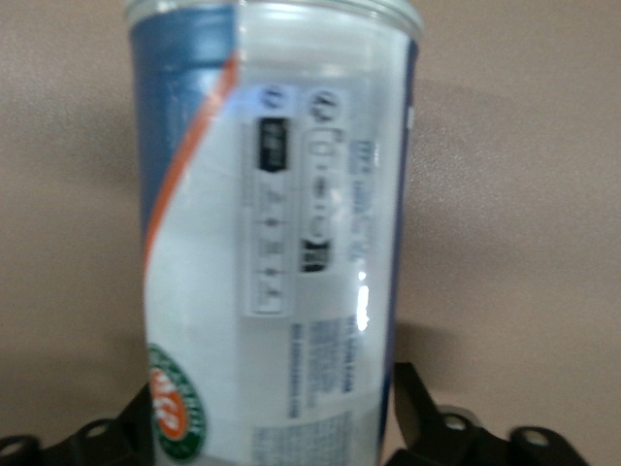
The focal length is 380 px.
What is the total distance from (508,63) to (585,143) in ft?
0.134

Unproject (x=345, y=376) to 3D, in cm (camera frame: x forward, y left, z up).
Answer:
(9.9, -0.9, -3.7)

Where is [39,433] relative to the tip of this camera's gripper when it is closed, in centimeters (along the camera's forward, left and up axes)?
(0.6, 11.4, -3.1)

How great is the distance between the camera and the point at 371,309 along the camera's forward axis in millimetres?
101

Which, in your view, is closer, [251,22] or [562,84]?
[251,22]

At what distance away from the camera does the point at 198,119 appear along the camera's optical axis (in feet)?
0.268

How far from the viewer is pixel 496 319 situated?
0.494 ft

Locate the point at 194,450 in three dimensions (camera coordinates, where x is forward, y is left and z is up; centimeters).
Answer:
(9.6, 3.0, -5.6)

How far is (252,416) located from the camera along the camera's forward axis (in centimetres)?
9.3

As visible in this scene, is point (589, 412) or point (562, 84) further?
point (589, 412)

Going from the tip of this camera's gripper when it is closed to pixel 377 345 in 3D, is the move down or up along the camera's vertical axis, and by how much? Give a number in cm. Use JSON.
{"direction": "up", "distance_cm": 2.9}

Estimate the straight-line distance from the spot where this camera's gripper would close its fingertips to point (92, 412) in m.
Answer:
0.090

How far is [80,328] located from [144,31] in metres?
0.128

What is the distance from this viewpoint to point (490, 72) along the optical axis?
132 mm

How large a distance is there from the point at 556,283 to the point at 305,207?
0.118 metres

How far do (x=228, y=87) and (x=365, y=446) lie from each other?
10.1cm

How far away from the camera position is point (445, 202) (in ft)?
0.465

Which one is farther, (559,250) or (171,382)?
(559,250)

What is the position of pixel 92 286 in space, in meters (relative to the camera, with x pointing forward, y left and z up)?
(0.154, 0.091, -0.022)

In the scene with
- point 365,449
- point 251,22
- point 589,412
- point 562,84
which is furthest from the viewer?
point 589,412

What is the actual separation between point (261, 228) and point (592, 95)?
0.130 m

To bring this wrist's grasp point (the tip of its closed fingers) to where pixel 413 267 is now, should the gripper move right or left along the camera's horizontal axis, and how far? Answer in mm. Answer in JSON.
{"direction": "right", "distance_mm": 50}

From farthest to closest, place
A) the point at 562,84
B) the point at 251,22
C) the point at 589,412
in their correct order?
1. the point at 589,412
2. the point at 562,84
3. the point at 251,22

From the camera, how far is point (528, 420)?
0.524 feet

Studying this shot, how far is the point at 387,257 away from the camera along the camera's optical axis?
0.107 m

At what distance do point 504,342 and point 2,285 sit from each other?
20.9cm

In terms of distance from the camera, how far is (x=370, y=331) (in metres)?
0.102
